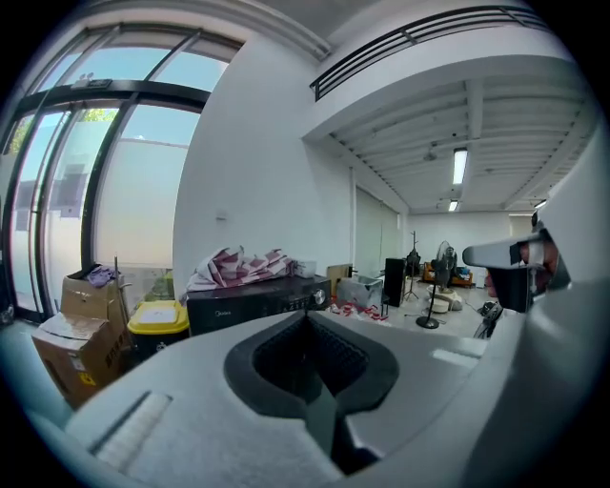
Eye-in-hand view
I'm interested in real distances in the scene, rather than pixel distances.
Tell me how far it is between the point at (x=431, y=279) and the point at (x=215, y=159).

18.2 feet

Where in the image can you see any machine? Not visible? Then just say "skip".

(x=253, y=298)

